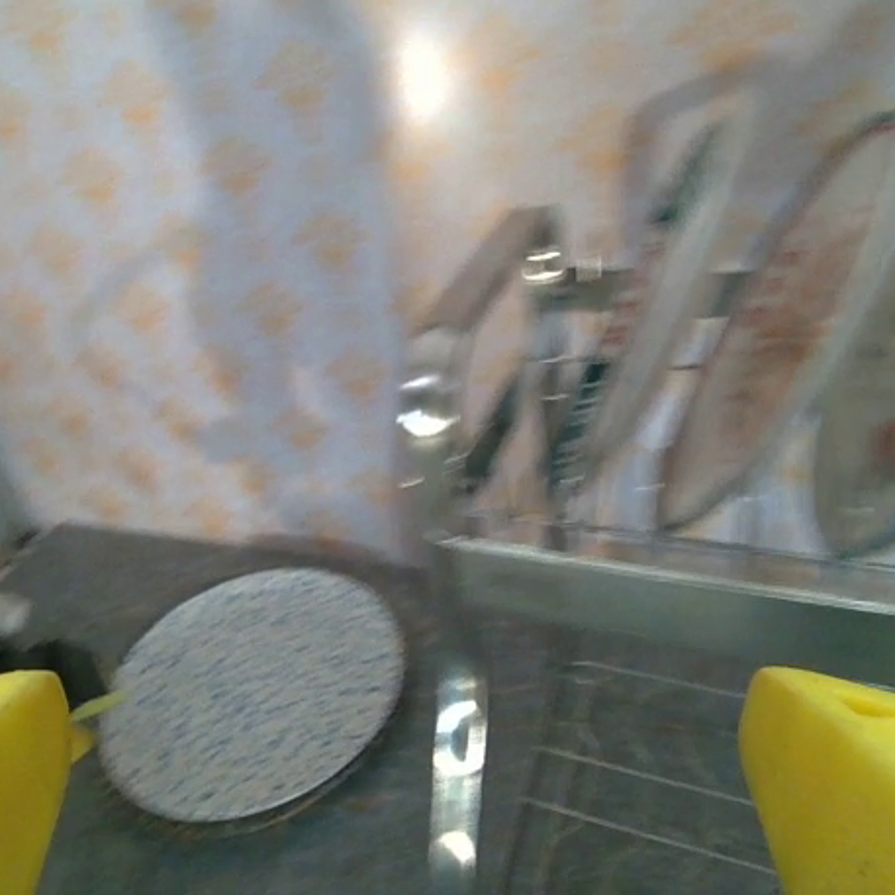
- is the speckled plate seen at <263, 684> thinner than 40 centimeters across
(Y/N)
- Y
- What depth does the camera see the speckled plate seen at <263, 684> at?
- Depth: 649 millimeters.
